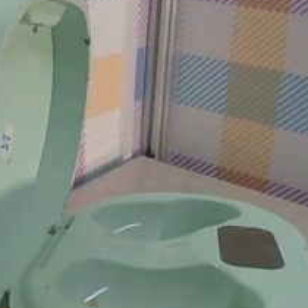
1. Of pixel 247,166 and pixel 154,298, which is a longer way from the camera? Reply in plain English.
The more distant is pixel 247,166.
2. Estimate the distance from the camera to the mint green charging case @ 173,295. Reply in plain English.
Somewhere near 7.2 centimeters.
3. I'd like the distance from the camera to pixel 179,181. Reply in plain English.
Around 85.7 centimeters.
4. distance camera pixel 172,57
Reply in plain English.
Roughly 93.8 centimeters from the viewpoint.
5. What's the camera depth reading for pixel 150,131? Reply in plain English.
Roughly 98.1 centimeters from the viewpoint.
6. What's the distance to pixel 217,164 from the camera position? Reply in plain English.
That's 96.1 centimeters.
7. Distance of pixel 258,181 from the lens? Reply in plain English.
92.7 centimeters, roughly.
